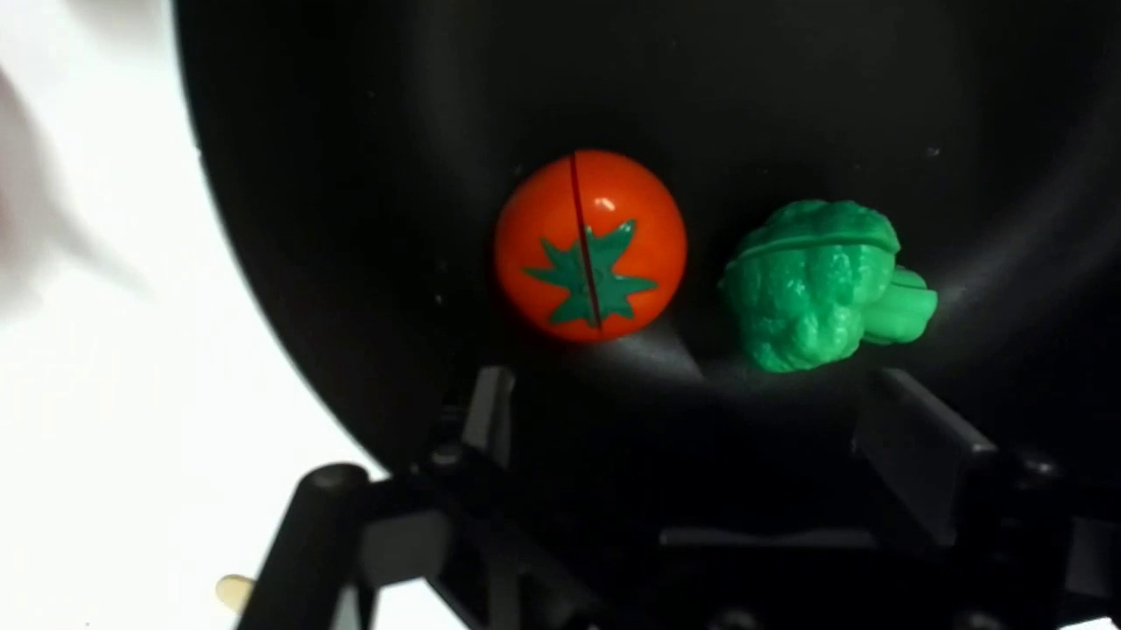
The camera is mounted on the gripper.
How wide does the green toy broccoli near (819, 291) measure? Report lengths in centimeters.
I'd estimate 4.8 centimeters.
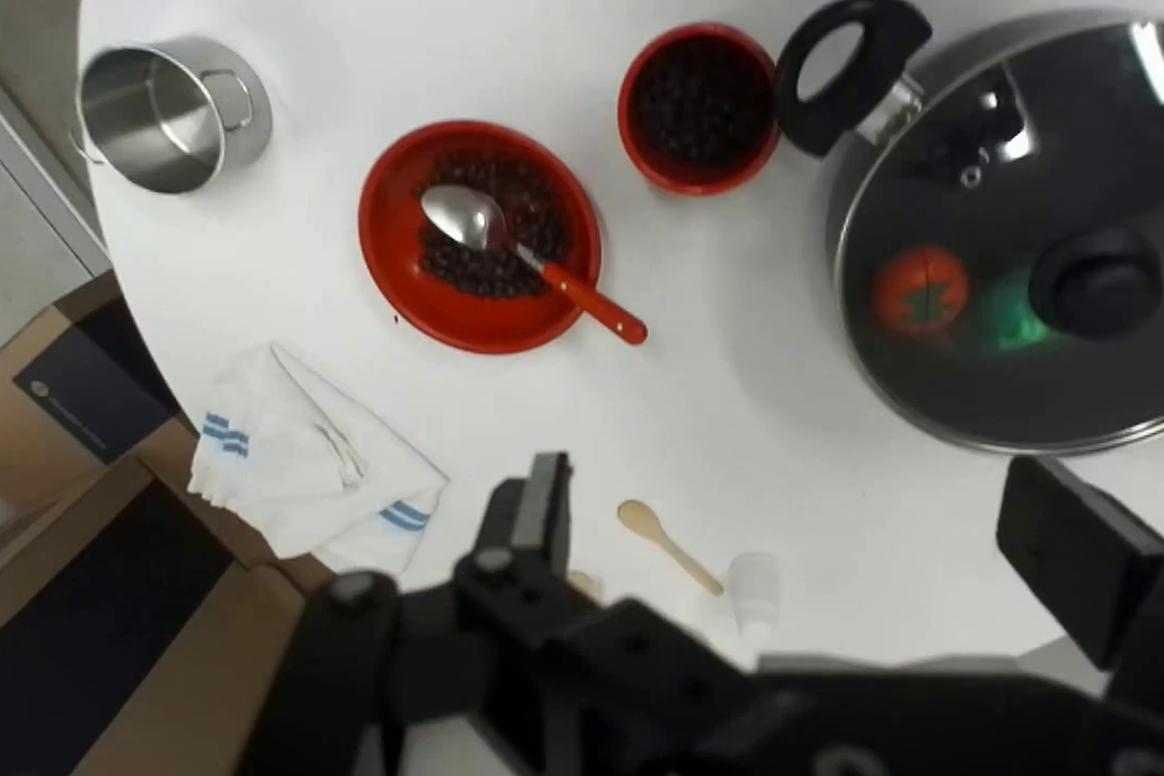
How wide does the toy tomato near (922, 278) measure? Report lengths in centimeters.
I'd estimate 6.1 centimeters.
